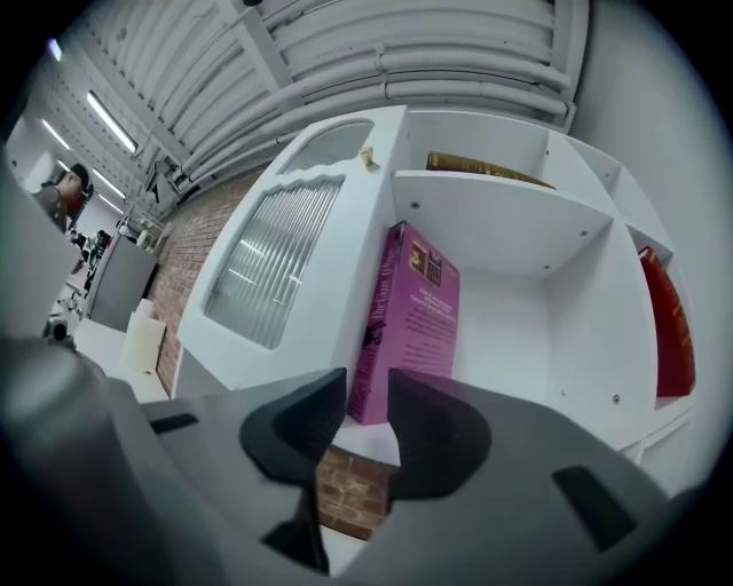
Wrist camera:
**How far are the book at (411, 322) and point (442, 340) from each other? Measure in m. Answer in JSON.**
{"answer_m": 0.075}

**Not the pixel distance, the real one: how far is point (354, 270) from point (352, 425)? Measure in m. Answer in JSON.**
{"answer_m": 0.145}

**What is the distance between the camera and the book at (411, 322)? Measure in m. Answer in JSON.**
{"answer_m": 0.200}

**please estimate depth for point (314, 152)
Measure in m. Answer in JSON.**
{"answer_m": 0.329}

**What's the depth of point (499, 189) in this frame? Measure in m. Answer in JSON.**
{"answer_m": 0.189}

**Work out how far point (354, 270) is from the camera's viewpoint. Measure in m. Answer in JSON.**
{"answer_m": 0.157}

